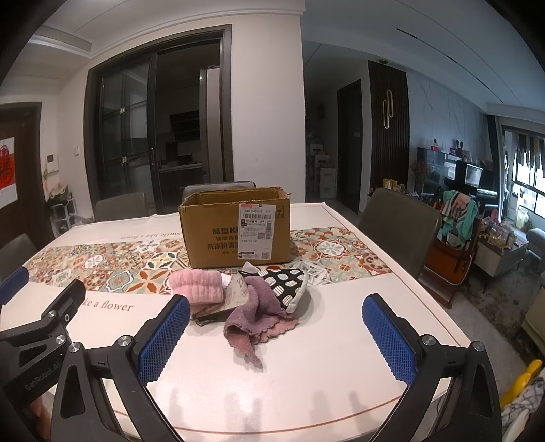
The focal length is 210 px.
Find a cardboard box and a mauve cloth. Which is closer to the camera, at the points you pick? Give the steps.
Cardboard box: pixel (211, 218), depth: about 41.5 cm
Mauve cloth: pixel (258, 321), depth: about 30.5 cm
Comparison: 30.5 < 41.5
Answer: mauve cloth
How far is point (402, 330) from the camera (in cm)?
6.9
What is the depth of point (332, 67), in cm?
234.9
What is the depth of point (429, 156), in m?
2.363
